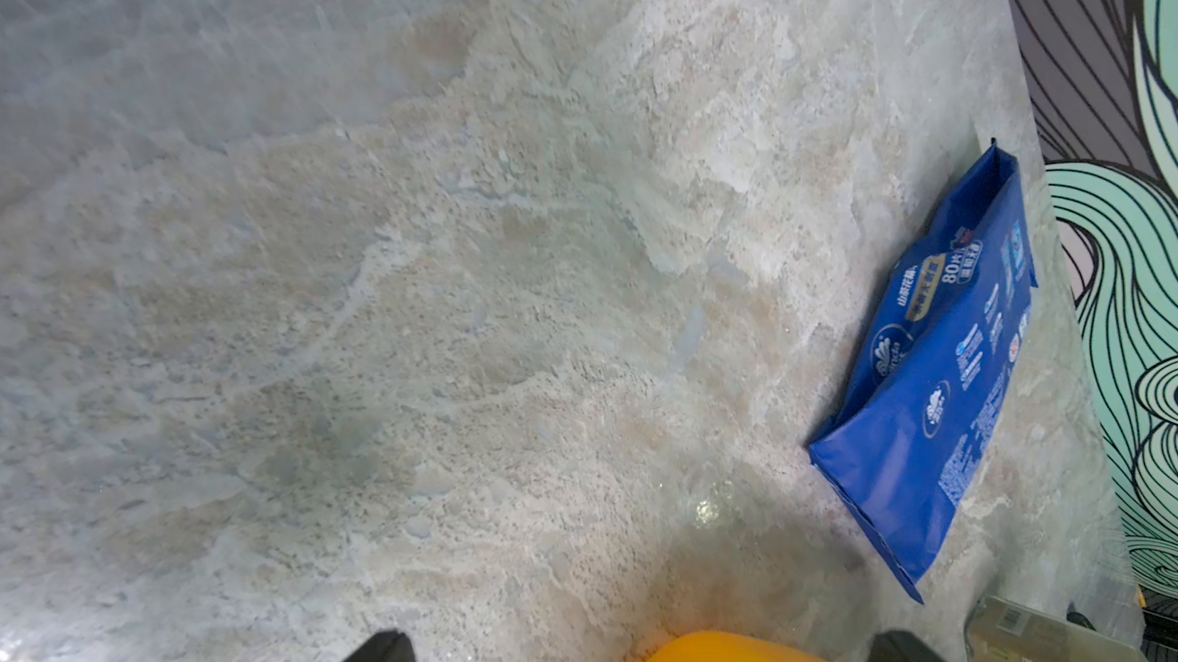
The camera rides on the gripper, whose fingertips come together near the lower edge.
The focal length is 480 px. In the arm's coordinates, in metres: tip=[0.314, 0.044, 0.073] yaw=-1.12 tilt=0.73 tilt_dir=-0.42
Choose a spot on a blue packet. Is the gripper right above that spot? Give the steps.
Blue packet: pixel (899, 449)
Where the gripper would land: (520, 553)
Gap right in the image ≈ 0.178 m
Gap up in the image ≈ 0.018 m
Image right, in the arm's axes = (cos(yaw), sin(yaw)) = (cos(-1.12), sin(-1.12)) = (0.436, -0.900)
Image up, in the arm's axes = (-sin(yaw), cos(yaw)) = (0.900, 0.436)
Move = gap right · image right + gap up · image up = 0.178 · (0.436, -0.900) + 0.018 · (0.900, 0.436) = (0.094, -0.152) m
New position = tip + move = (0.314, 0.044) + (0.094, -0.152) = (0.408, -0.108) m
Distance to move = √(0.094² + (-0.152)²) = 0.179 m
Lined up (within 0.02 m)? 0.179 ≥ 0.02, so no
